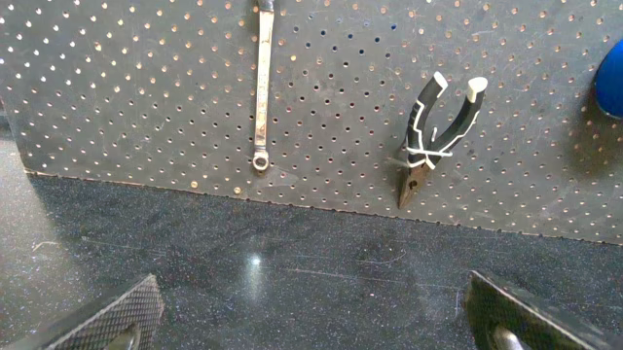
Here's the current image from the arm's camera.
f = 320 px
the surface at x=188, y=62 camera depth: 31.6 cm
camera range to the surface at x=388, y=33: 29.4 cm
the surface at x=290, y=171/the surface at x=241, y=42 farther from lens: the surface at x=290, y=171
camera-nearest of the surface at x=115, y=48 and the surface at x=20, y=146: the surface at x=115, y=48
depth of the surface at x=323, y=85: 31.9 cm
3D distance between the surface at x=115, y=48 and the surface at x=323, y=85: 21.2 cm
